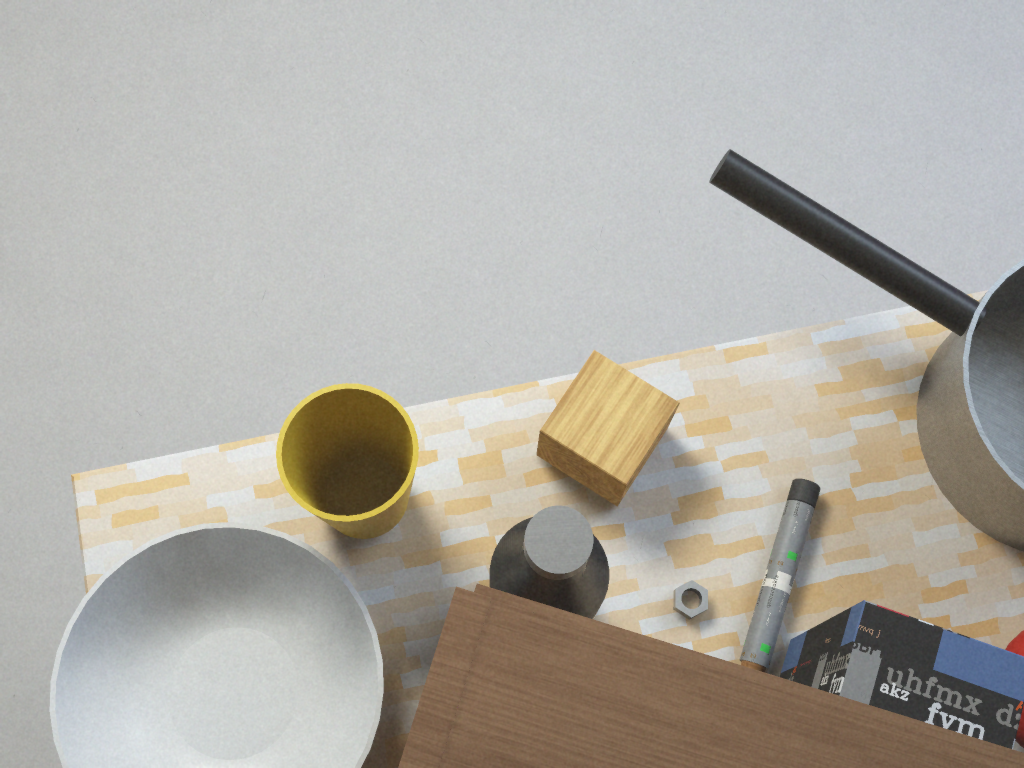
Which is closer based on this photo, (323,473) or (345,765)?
(345,765)

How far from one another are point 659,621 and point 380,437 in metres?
0.199

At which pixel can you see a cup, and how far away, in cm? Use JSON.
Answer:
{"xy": [349, 458], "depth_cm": 83.5}

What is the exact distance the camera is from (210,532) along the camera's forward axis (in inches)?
30.57

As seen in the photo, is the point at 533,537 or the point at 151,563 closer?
the point at 533,537

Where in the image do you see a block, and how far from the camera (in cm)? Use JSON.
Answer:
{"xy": [605, 427], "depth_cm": 78.9}

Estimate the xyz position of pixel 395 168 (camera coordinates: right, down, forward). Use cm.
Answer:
(-13.3, -24.6, 156.7)

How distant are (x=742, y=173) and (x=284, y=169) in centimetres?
89.6

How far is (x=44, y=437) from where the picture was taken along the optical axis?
4.813 ft

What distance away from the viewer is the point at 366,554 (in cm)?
82.4

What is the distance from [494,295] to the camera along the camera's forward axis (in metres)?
1.524

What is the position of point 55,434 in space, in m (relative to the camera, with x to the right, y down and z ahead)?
(-0.489, 0.054, 1.468)

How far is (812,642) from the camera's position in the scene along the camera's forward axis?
2.441 feet

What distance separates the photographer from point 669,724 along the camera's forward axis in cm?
49.7

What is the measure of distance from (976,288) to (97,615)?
1.100 metres

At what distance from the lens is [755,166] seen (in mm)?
771

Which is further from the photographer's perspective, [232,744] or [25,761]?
[25,761]

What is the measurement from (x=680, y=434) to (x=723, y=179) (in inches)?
6.59

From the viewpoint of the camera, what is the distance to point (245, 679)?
31.39 inches
